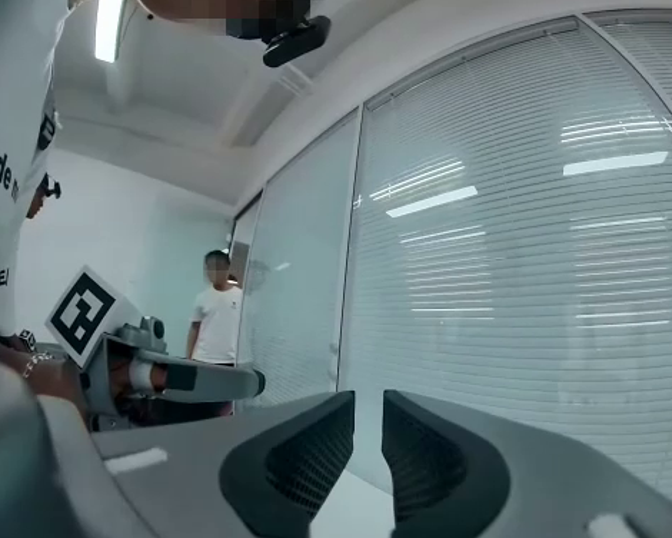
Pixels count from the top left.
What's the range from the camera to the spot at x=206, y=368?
133 mm
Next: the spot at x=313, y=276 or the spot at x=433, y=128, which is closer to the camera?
the spot at x=433, y=128
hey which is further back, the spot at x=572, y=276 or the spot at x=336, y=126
the spot at x=336, y=126
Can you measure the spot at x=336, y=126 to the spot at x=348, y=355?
1259 mm
